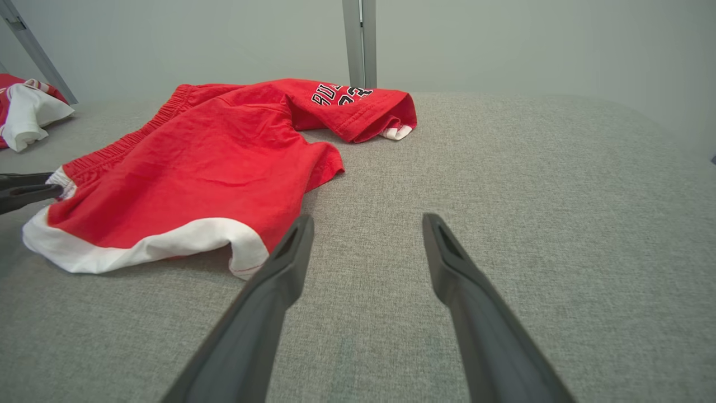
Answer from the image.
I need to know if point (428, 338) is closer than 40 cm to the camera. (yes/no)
Yes
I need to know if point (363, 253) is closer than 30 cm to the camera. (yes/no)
Yes
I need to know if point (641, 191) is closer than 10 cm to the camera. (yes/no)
No
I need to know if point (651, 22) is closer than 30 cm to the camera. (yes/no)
No
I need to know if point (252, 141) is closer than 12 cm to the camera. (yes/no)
No
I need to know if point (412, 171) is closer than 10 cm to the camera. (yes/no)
No
